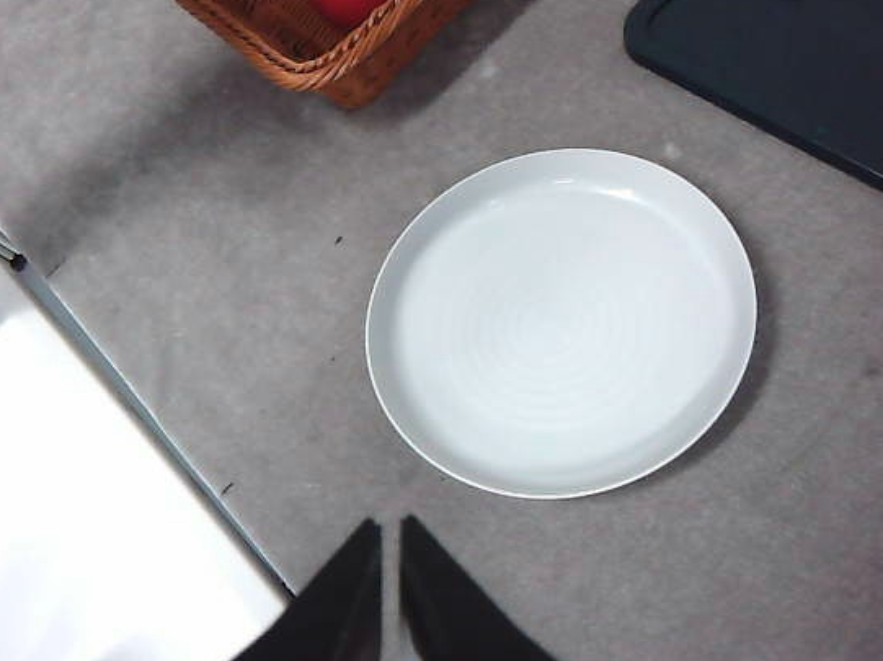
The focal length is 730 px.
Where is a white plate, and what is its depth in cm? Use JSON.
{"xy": [560, 314], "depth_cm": 37.0}
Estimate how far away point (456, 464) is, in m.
0.351
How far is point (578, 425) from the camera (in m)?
0.346
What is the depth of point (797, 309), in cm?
33.6
